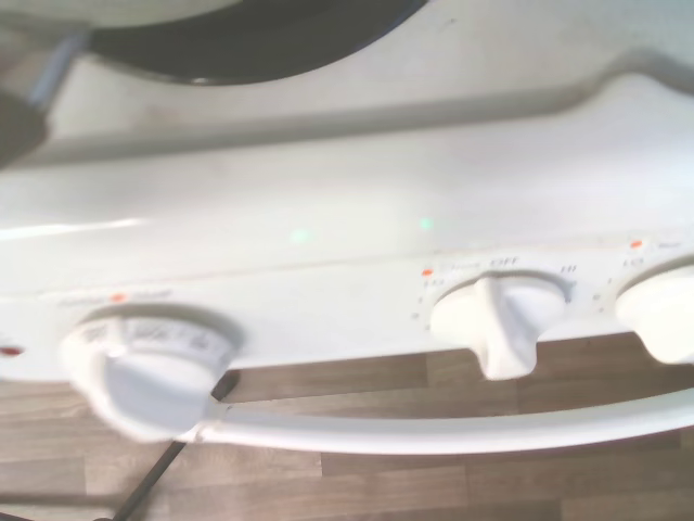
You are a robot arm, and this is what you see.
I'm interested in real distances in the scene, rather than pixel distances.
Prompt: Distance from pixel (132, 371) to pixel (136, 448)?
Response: 99.0 cm.

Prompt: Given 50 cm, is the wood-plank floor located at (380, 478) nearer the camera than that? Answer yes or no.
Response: No.

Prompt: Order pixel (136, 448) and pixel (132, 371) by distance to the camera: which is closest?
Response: Pixel (132, 371).

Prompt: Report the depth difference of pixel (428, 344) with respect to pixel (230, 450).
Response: -84.3 cm.

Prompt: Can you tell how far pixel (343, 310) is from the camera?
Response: 24.3 cm.

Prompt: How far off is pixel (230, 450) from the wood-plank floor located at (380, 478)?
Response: 26.2 cm.

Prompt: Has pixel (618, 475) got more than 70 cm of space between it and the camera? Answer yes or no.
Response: Yes.

